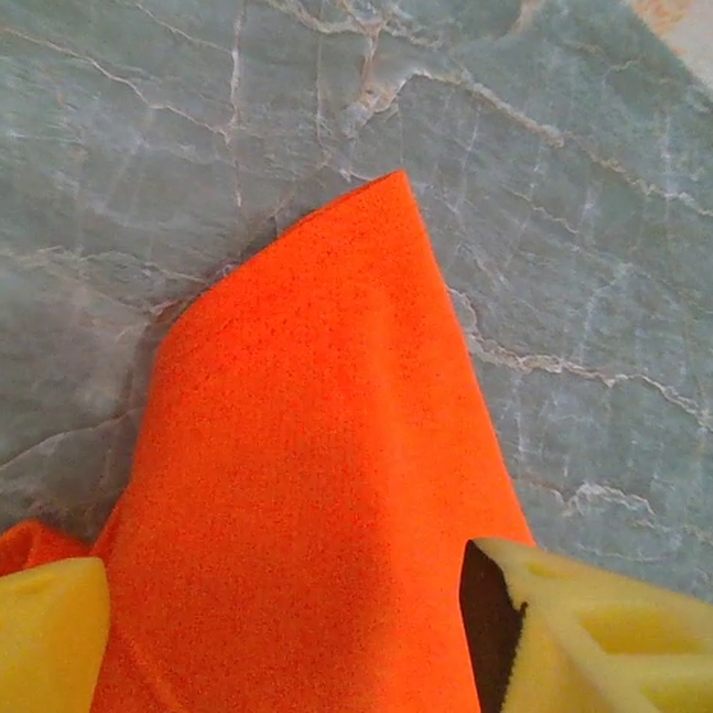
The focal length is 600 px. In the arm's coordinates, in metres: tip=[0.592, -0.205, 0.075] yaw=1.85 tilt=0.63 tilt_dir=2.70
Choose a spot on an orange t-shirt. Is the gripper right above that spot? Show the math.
Orange t-shirt: at (318, 476)
Spot straight below the gripper: (218, 522)
Error right in the picture ≈ 0.021 m
Error up in the picture ≈ 0.008 m
Picture right, in the arm's axes = (cos(yaw), sin(yaw)) = (cos(1.85), sin(1.85)) = (-0.276, 0.961)
Picture up, in the arm's axes = (-sin(yaw), cos(yaw)) = (-0.961, -0.276)
Move = error right · picture right + error up · picture up = 0.021 · (-0.276, 0.961) + 0.008 · (-0.961, -0.276) = (-0.013, 0.018) m
New position = tip + move = (0.592, -0.205) + (-0.013, 0.018) = (0.579, -0.187) m
Distance to move = √((-0.013)² + 0.018²) = 0.022 m
Lined up (within 0.02 m)? 0.022 ≥ 0.02, so no
